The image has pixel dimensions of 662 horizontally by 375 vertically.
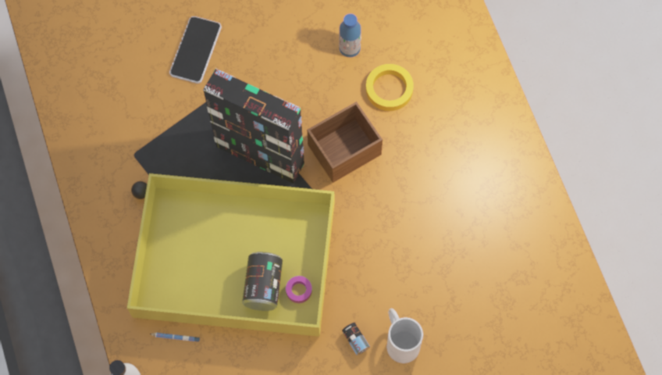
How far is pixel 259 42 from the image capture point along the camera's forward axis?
2999mm

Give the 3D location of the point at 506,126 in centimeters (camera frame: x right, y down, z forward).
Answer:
(39.2, -13.7, 292.2)

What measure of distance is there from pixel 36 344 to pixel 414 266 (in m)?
0.823

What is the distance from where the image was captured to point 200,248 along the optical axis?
2822mm

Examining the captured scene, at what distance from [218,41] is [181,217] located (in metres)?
0.434

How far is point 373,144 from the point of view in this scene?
2813mm

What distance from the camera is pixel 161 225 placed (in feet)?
9.321

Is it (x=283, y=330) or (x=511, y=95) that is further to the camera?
(x=511, y=95)

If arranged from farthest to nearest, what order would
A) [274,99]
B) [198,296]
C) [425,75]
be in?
[425,75], [198,296], [274,99]

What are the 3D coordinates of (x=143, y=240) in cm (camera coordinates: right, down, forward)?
(-40.0, 11.2, 278.2)

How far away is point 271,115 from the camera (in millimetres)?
2601

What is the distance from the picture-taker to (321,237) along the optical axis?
282.9 cm

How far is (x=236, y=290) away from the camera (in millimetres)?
2788

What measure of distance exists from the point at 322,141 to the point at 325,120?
0.086 metres

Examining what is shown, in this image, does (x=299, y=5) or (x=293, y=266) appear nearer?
(x=293, y=266)

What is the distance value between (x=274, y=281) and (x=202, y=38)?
625 mm

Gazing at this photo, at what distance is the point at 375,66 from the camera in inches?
117.14

